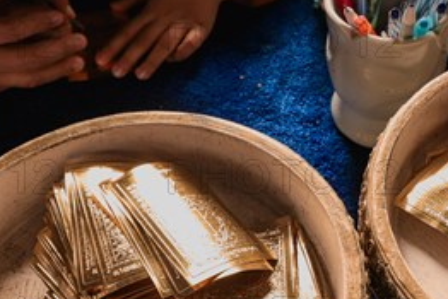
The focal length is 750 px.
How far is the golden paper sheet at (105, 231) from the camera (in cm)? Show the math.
Edge pixels: (87, 165), (115, 291)
Real size ≈ 10.6 cm
Apparent size = √((115 − 87)² + (291 − 165)²) = 129 px
Depth = focal length × real size / apparent size = 750 × 10.6 / 129 = 61.6 cm
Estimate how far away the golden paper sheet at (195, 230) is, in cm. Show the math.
Edge pixels: (147, 162), (218, 281)
Real size ≈ 11.5 cm
Apparent size = √((218 − 147)² + (281 − 162)²) = 139 px
Depth = focal length × real size / apparent size = 750 × 11.5 / 139 = 62.1 cm
